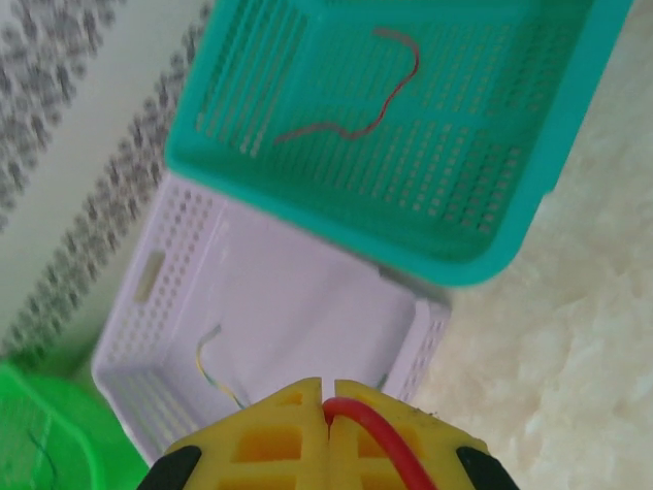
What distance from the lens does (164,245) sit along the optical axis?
18.30 inches

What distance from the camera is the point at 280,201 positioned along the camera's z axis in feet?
0.98

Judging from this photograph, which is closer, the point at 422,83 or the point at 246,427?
the point at 246,427

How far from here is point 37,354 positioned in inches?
24.69

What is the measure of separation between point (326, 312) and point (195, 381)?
0.20 metres

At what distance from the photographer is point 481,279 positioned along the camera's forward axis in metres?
0.21

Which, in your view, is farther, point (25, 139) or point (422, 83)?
point (25, 139)

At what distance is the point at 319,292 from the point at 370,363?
8.5 centimetres

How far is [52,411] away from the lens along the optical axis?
0.46m

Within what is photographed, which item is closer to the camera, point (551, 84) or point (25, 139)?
point (551, 84)

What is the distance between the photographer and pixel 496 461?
60 mm

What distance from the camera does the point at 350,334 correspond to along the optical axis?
1.192ft

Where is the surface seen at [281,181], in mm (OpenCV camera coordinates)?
(-47, -67, 426)

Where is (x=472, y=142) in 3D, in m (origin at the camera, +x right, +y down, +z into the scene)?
(0.119, -0.083, 0.330)

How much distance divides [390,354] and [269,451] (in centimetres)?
27.7

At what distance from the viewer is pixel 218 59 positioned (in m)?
0.41

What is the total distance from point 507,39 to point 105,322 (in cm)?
67.0
